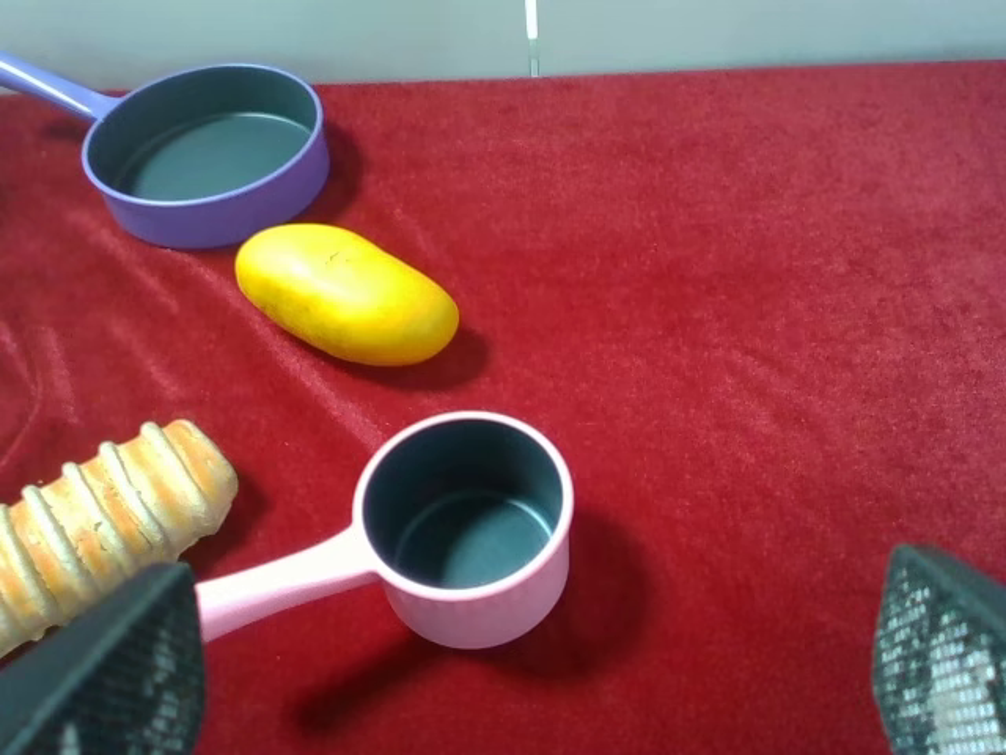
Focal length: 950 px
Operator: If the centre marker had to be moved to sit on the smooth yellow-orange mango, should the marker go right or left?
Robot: left
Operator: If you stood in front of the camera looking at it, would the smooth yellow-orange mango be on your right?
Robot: yes
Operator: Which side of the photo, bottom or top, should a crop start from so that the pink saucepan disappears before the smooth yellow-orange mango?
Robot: bottom
